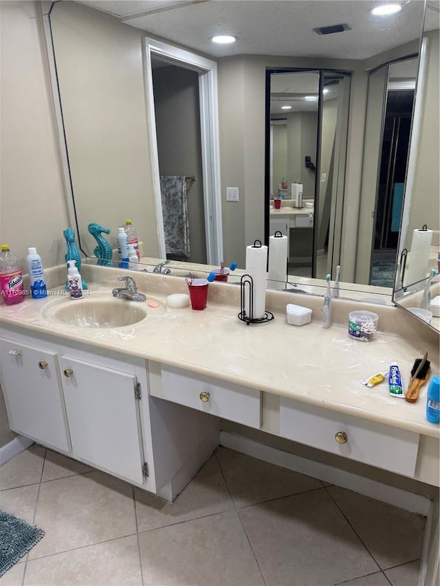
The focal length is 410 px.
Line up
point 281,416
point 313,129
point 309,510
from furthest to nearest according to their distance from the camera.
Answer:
point 309,510 → point 313,129 → point 281,416

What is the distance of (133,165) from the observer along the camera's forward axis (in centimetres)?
200

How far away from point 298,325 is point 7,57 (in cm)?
165

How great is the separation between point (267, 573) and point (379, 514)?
1.77 ft

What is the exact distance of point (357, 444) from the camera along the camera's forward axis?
112cm

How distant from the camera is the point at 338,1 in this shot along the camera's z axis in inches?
52.7

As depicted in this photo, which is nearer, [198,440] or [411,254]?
[411,254]

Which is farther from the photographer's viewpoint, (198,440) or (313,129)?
(198,440)

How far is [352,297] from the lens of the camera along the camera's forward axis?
1.56m

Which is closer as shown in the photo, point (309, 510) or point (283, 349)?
point (283, 349)

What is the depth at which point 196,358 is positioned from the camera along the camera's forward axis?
1319 mm

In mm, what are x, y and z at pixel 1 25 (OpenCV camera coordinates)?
(-901, -1100, 1683)

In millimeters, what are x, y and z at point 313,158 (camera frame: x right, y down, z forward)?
(341, -489, 1484)

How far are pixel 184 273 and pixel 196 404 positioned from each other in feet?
2.45

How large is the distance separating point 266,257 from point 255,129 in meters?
0.51

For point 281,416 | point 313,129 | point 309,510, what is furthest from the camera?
point 309,510

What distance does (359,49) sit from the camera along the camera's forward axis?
1.35 meters

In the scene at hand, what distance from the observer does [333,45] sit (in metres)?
1.38

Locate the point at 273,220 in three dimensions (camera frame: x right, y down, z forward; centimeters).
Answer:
(22, -29, 164)

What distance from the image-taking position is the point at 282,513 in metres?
1.72

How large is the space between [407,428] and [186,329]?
83 cm

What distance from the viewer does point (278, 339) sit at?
1.45 meters

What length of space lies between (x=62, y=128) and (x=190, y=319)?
117cm
